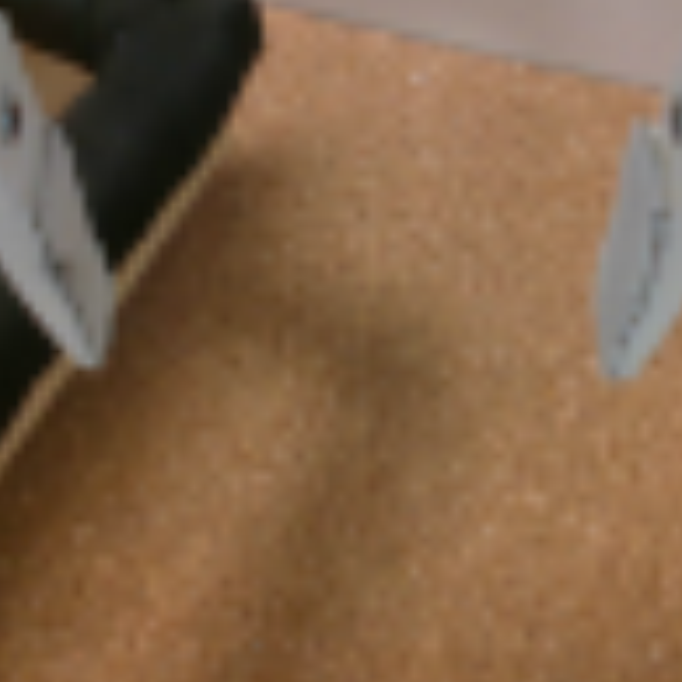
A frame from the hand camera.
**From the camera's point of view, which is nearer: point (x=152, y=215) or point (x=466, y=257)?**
point (x=152, y=215)

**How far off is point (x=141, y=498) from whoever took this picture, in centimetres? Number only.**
37.7

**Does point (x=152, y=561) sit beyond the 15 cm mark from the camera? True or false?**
true

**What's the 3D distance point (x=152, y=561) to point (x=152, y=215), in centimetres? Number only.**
15.3

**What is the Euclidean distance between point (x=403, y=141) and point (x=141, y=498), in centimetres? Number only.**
18.0

